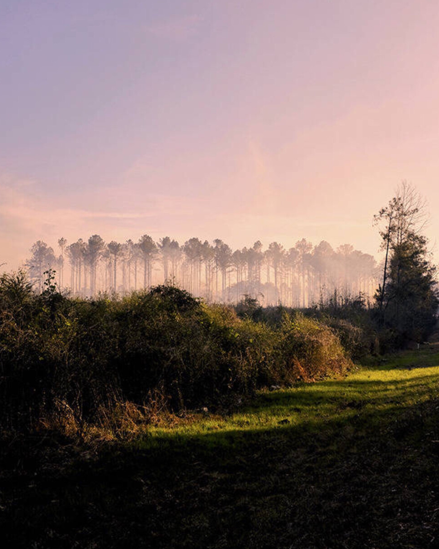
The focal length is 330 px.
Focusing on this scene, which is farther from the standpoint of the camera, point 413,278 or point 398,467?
point 413,278

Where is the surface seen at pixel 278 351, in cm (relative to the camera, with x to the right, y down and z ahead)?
(235, 310, 1303)

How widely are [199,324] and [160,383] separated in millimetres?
3032

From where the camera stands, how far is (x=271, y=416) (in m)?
9.37

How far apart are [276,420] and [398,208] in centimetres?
3307

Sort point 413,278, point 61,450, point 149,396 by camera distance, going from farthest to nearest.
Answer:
point 413,278
point 149,396
point 61,450

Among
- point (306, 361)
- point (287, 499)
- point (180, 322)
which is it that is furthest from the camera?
point (306, 361)

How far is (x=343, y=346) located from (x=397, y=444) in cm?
1234

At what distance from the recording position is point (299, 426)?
8.68 m

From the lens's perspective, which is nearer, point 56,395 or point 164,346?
point 56,395

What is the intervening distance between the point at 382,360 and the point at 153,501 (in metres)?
18.5

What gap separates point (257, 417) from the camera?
9.30 m

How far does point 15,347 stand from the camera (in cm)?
763

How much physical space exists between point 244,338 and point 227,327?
76 centimetres

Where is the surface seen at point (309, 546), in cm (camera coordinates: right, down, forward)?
(110, 335, 402)

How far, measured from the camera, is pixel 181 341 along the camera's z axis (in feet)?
34.0

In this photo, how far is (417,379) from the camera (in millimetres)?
12884

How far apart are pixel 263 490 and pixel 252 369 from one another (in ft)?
20.3

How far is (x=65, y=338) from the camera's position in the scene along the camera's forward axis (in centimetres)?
836

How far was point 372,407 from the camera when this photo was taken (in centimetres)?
957

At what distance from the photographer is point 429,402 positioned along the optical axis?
29.2 ft

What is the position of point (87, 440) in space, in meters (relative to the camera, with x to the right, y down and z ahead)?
(-2.88, 3.62, 7.14)

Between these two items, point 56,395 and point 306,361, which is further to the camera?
point 306,361
